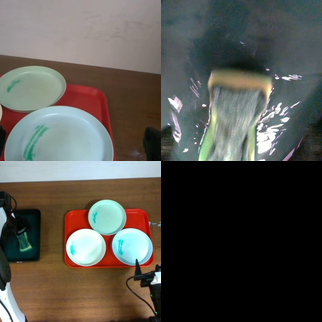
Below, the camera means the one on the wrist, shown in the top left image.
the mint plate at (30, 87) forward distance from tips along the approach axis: 297 millimeters
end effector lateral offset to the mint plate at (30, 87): 125 millimeters to the left
